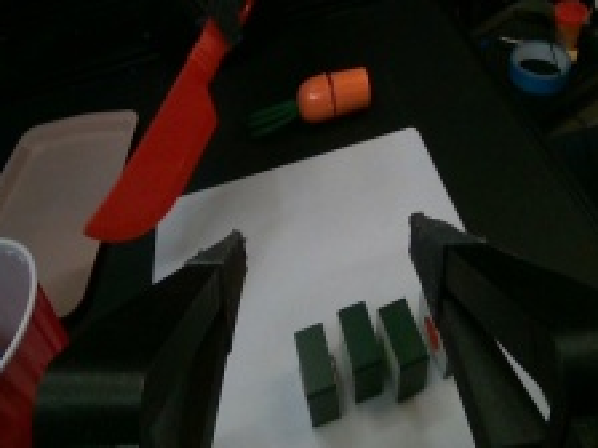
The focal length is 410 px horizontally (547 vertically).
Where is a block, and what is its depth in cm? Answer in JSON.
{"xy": [364, 348], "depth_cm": 25.5}
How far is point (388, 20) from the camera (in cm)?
55.6
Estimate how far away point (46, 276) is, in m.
0.37
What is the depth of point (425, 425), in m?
0.25
